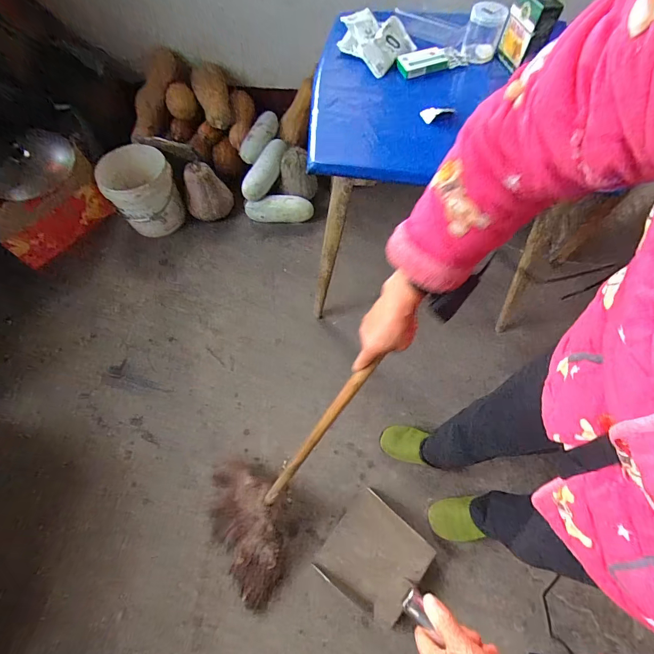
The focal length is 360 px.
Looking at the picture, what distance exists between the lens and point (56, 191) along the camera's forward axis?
143.8 cm

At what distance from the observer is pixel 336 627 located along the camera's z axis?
98.6cm

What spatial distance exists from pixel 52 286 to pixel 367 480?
4.949 ft

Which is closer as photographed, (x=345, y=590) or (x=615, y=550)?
(x=615, y=550)

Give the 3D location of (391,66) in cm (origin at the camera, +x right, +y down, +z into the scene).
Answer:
(18.3, -74.1, 102.6)

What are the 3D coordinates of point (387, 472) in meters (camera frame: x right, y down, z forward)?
(0.198, 0.475, 1.180)

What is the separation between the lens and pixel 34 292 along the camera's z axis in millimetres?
1499

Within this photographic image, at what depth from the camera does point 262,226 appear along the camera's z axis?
5.543 feet

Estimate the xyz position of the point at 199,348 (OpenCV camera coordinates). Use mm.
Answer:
(-492, 84, 1396)

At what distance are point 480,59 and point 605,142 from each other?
1.104 metres

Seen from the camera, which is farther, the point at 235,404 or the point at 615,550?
the point at 235,404

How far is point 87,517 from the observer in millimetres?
1136

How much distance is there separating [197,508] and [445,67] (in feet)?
5.042

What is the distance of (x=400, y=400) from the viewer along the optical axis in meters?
1.293

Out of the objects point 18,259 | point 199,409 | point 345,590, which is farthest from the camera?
point 18,259

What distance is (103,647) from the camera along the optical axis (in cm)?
100.1

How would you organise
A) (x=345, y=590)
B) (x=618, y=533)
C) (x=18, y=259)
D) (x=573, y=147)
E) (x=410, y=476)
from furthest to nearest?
(x=18, y=259)
(x=410, y=476)
(x=345, y=590)
(x=618, y=533)
(x=573, y=147)

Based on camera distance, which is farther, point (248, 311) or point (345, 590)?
point (248, 311)

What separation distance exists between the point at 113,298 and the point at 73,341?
0.732ft

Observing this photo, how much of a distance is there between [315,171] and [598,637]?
141.7 centimetres

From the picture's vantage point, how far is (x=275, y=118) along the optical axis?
1.881 m

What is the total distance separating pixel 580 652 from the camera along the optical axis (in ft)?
3.172

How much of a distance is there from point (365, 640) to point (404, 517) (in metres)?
0.321
